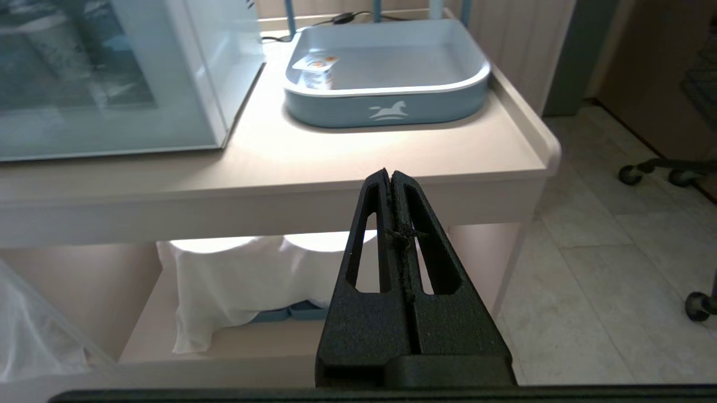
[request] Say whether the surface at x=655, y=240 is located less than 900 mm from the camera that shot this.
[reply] No.
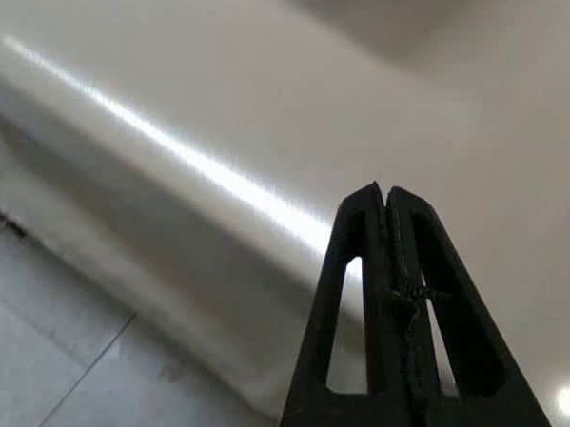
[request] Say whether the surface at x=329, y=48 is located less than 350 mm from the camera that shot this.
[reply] Yes.
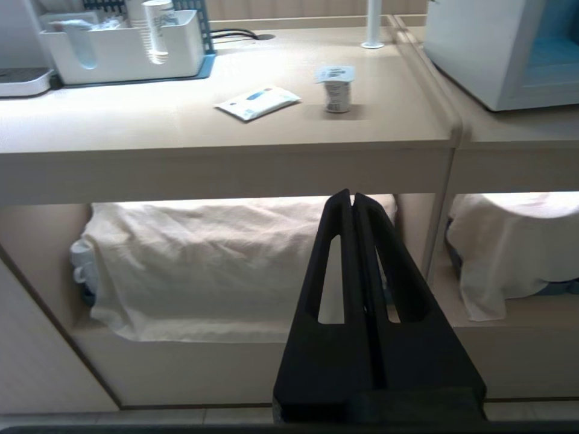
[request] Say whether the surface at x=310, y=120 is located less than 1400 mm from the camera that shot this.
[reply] Yes.
